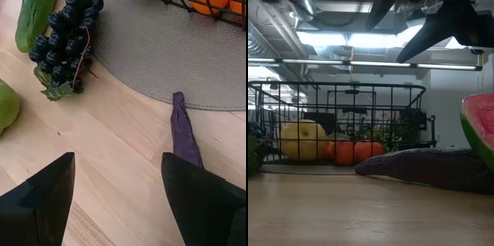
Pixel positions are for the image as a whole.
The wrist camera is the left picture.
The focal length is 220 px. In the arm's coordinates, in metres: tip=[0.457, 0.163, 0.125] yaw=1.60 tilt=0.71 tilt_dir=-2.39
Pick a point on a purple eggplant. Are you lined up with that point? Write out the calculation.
Purple eggplant: at (182, 133)
Going straight down, the gripper lands at: (176, 158)
Error right in the image: about 0.011 m
Error up in the image: about 0.023 m
Image right, in the arm's axes = (cos(yaw), sin(yaw)) = (cos(1.60), sin(1.60)) = (-0.029, 1.000)
Image up, in the arm's axes = (-sin(yaw), cos(yaw)) = (-1.000, -0.029)
Move = error right * image right + error up * image up = 0.011 * (-0.029, 1.000) + 0.023 * (-1.000, -0.029) = (-0.023, 0.010) m
Target = tip + move = (0.457, 0.163) + (-0.023, 0.010) = (0.434, 0.173) m
Distance to move = sqrt((-0.023)^2 + 0.010^2) = 0.025 m
Lined up (within 0.02 m)? 0.025 >= 0.02, so no
